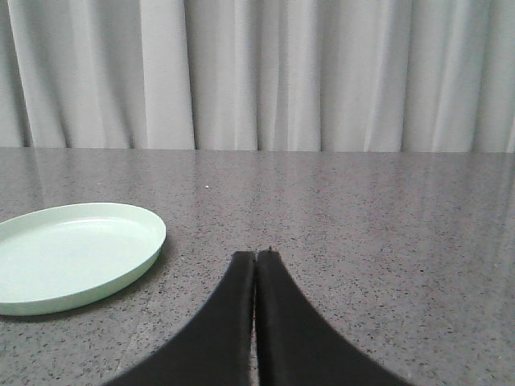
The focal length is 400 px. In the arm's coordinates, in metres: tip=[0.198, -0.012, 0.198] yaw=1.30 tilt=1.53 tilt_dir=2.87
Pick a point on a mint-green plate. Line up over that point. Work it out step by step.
Mint-green plate: pixel (68, 256)
Spot straight below the gripper: (256, 278)
Offset right in the picture ≈ -0.170 m
Offset up in the picture ≈ 0.219 m
Picture right, in the arm's axes = (cos(yaw), sin(yaw)) = (cos(1.30), sin(1.30)) = (0.267, 0.964)
Picture up, in the arm's axes = (-sin(yaw), cos(yaw)) = (-0.964, 0.267)
Move = offset right × picture right + offset up × picture up = -0.170 × (0.267, 0.964) + 0.219 × (-0.964, 0.267) = (-0.257, -0.105) m
Target = tip + move = (0.198, -0.012) + (-0.257, -0.105) = (-0.059, -0.117) m
Distance to move = √((-0.257)² + (-0.105)²) = 0.278 m
Lined up to begin with (within 0.02 m)? 0.278 ≥ 0.02, so no
